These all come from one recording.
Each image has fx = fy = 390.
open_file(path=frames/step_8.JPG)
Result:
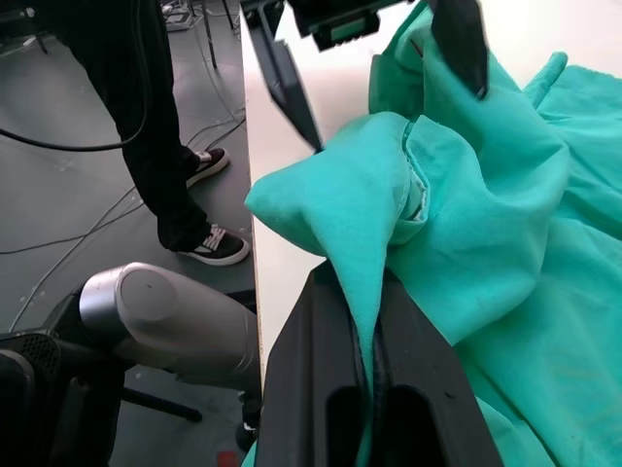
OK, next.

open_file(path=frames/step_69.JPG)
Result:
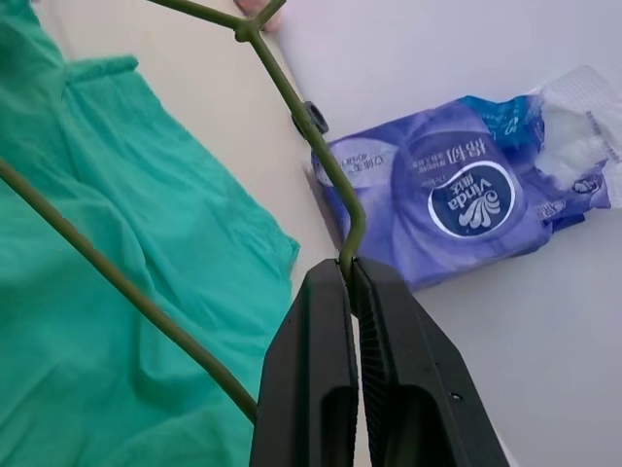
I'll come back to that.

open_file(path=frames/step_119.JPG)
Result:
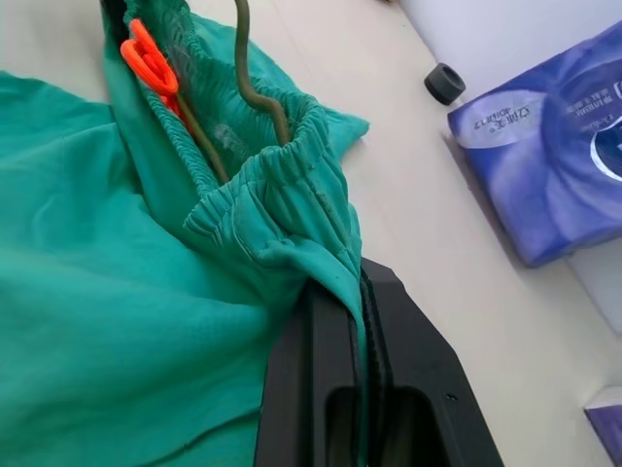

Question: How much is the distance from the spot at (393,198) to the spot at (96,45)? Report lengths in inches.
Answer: 11.4

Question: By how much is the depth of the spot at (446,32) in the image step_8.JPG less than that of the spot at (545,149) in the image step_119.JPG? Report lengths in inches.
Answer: 13.3

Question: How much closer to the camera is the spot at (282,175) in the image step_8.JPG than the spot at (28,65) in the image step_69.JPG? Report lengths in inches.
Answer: 5.0

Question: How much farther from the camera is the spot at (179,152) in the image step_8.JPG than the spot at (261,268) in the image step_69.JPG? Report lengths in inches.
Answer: 27.7

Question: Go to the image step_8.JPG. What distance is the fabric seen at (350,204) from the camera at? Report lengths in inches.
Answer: 3.1

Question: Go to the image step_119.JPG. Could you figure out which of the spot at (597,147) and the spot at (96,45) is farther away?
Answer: spot at (597,147)

